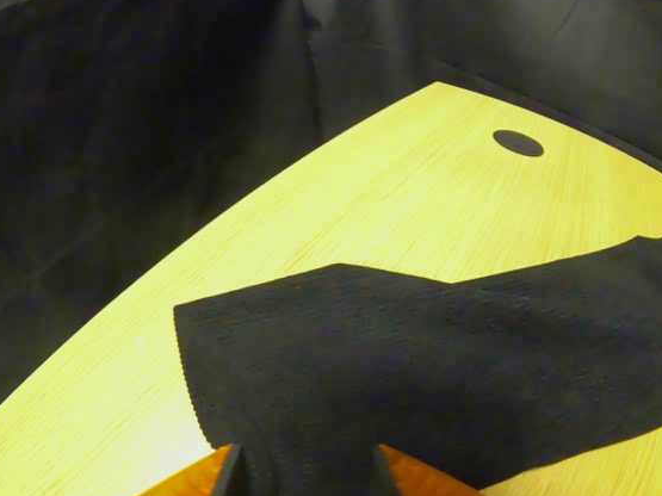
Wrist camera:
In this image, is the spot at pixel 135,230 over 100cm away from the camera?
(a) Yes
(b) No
b
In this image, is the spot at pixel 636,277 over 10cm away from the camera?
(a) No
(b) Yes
b
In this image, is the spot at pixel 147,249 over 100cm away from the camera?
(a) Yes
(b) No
b
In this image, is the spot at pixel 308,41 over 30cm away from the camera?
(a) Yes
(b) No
a
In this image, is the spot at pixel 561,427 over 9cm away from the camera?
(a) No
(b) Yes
b
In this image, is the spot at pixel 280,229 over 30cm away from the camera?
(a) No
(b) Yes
a
